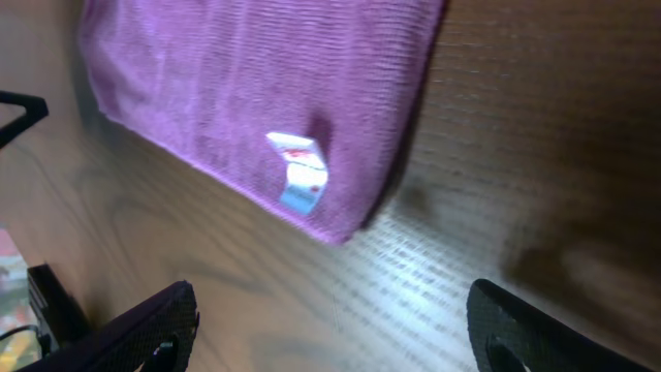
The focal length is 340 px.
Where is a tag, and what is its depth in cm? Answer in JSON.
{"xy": [296, 149], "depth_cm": 13.3}
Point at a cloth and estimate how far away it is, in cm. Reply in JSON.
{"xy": [217, 71], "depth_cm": 16.9}
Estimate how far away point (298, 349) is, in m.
0.163
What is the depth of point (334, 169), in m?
0.129
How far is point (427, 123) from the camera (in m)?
0.112
